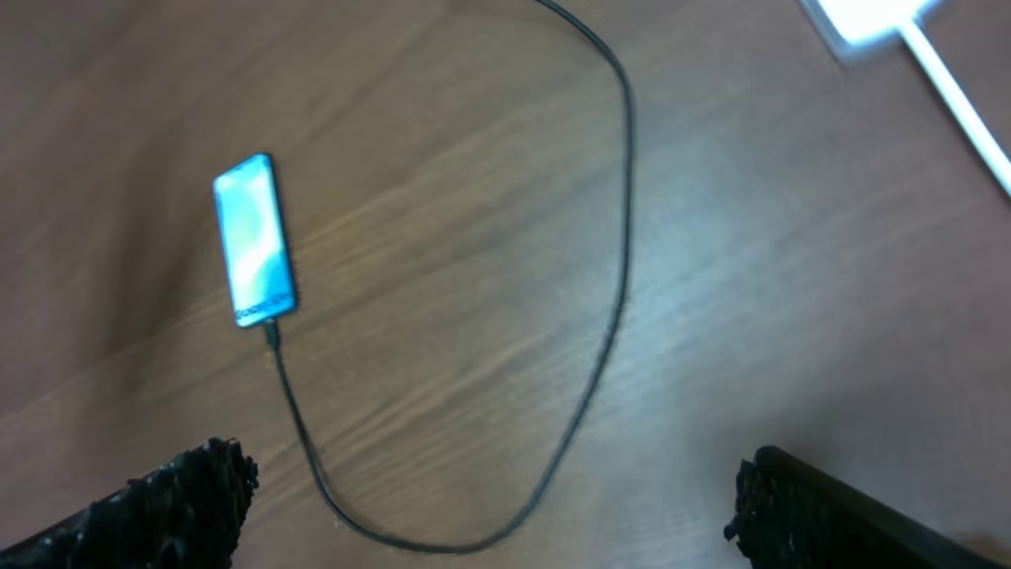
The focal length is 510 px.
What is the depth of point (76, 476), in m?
0.577
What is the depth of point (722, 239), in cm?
32.5
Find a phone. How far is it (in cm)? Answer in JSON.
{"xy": [261, 283], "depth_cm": 47.4}
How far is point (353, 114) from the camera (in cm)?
45.6
